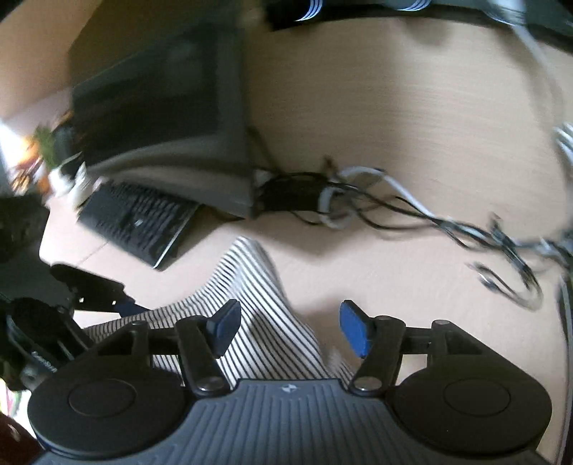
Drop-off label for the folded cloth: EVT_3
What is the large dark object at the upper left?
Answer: It is a black monitor.
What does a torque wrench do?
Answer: It tightens a bolt or nut to a set torque.
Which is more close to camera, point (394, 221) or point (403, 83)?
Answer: point (403, 83)
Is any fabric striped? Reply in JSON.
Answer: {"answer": "yes"}
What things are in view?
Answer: Striped cloth, keyboard, monitor, cables, gripper, desk
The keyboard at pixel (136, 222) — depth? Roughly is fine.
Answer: 43cm
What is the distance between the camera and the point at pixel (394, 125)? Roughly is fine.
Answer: 34cm
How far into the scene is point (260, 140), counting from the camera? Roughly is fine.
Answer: 49cm
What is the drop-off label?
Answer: The drop-off label is EVT_3.
